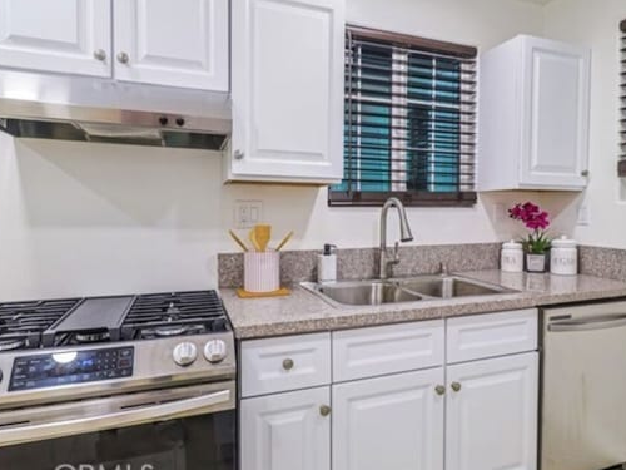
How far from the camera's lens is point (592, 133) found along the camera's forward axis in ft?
6.93

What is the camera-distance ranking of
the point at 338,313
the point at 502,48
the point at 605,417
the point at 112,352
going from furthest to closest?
1. the point at 502,48
2. the point at 605,417
3. the point at 338,313
4. the point at 112,352

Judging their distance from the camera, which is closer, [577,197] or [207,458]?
[207,458]

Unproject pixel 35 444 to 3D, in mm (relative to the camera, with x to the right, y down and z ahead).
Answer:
(-663, 501, 1071)

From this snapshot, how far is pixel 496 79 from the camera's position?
7.07 feet

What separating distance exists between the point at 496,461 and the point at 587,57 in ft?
6.66

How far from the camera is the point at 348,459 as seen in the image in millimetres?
1462

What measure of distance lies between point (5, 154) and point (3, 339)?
0.79m

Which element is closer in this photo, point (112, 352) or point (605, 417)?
point (112, 352)

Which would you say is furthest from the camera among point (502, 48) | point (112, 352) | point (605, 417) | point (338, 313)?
point (502, 48)

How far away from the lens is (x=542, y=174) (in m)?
2.06

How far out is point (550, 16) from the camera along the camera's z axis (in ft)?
7.79

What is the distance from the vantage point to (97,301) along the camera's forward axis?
5.43ft

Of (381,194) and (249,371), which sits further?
(381,194)

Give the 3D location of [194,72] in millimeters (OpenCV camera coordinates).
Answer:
(-418, -581, 1518)

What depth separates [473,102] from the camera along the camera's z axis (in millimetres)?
2303

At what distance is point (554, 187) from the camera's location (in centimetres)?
209

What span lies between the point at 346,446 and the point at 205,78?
1.38 m

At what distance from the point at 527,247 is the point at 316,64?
1.51m

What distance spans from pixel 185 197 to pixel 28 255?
0.61 meters

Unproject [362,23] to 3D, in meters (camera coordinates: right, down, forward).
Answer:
(0.25, -1.06, 2.07)

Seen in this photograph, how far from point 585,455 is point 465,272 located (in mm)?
959

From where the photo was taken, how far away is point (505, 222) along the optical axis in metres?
2.38
